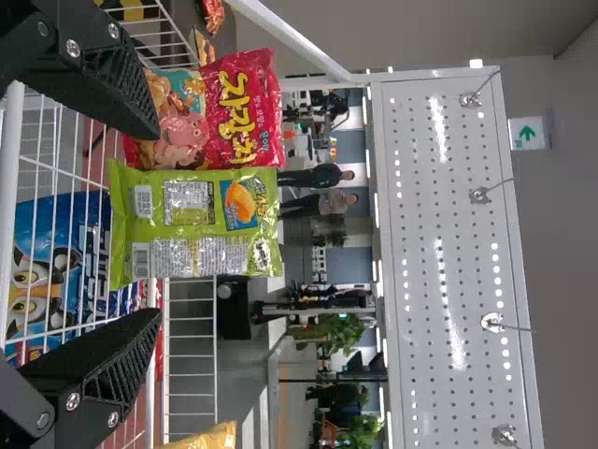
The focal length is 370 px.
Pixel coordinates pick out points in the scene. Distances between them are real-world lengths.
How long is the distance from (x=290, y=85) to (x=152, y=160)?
0.233 metres

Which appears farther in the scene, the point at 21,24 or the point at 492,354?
the point at 492,354

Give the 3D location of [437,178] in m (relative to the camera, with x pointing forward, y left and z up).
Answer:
(0.523, -0.191, 0.063)

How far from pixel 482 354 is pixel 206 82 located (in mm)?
517

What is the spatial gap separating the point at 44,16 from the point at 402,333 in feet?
1.650

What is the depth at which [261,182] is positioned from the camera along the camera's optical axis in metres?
0.541

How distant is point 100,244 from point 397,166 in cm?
42.4

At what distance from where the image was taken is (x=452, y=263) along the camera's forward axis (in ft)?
1.672

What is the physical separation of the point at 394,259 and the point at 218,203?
255 mm

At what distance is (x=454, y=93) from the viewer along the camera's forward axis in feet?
1.751

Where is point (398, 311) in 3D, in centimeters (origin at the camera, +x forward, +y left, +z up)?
(50.8, -13.2, -12.4)

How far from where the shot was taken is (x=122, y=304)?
0.504 m

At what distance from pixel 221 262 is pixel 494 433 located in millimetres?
423

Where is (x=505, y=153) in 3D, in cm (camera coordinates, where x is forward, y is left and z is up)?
(52.1, -28.9, 9.8)

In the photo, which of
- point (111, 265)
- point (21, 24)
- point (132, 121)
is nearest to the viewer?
point (21, 24)

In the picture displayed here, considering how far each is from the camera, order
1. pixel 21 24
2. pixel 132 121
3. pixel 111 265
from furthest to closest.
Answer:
1. pixel 111 265
2. pixel 132 121
3. pixel 21 24

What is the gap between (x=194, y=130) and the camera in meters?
0.487

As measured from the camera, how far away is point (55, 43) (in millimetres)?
93

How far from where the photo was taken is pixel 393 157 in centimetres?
53.0

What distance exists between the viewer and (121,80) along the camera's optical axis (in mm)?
118

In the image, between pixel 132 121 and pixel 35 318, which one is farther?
pixel 35 318

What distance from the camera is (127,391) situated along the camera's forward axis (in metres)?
0.107
